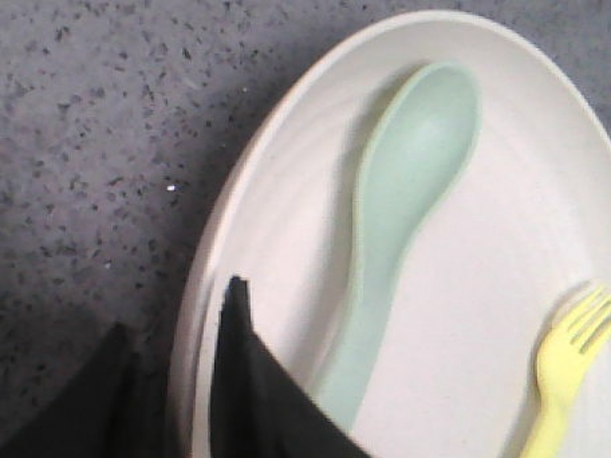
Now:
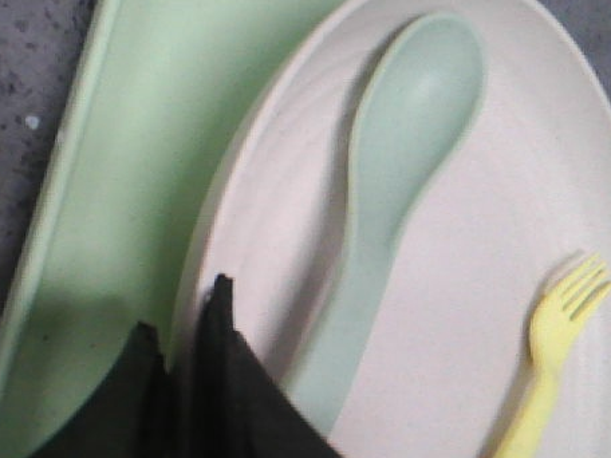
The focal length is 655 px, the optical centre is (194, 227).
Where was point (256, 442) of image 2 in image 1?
on the gripper
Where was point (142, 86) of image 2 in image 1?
out of view
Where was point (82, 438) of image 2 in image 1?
on the gripper
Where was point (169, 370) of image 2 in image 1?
on the gripper
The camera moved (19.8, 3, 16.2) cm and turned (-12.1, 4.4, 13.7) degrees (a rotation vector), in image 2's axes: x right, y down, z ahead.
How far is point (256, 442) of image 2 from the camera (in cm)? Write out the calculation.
Match in image 1: it moves with the camera, so can't triangulate
Depth by eye: about 7.8 cm
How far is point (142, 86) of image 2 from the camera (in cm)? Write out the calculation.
Match in image 1: out of view, so can't triangulate
Depth by eye: about 15.5 cm
